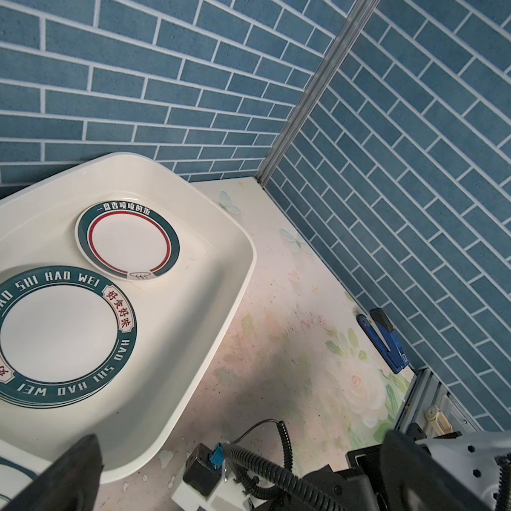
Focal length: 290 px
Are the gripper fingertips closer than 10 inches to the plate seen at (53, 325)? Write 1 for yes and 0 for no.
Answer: 0
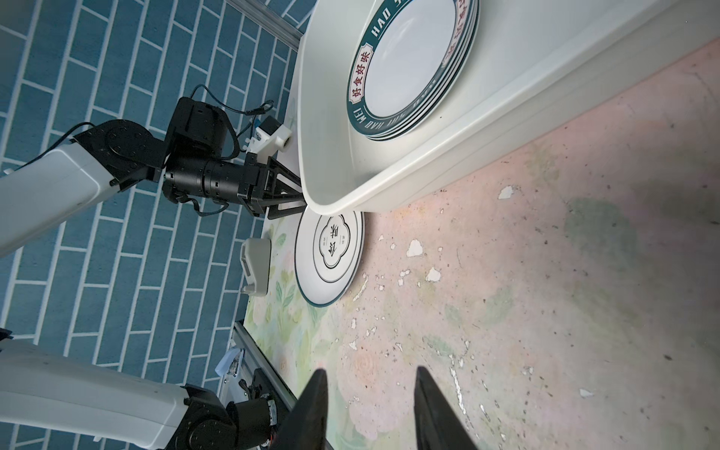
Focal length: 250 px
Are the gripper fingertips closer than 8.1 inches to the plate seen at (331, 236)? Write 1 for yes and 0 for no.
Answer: 0
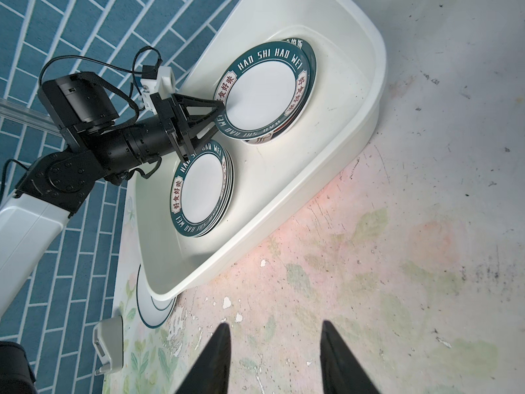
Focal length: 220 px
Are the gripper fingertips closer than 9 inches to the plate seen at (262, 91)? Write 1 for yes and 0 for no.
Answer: 0
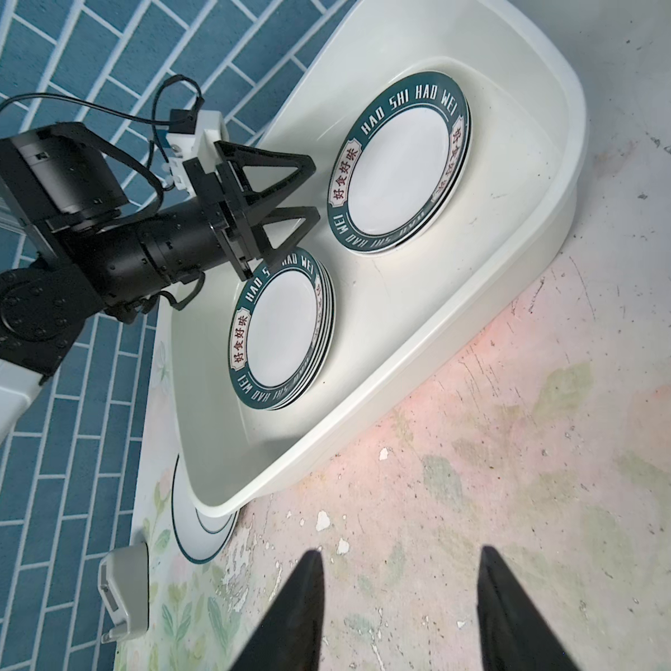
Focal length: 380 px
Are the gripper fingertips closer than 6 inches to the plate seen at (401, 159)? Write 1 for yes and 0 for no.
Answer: 0
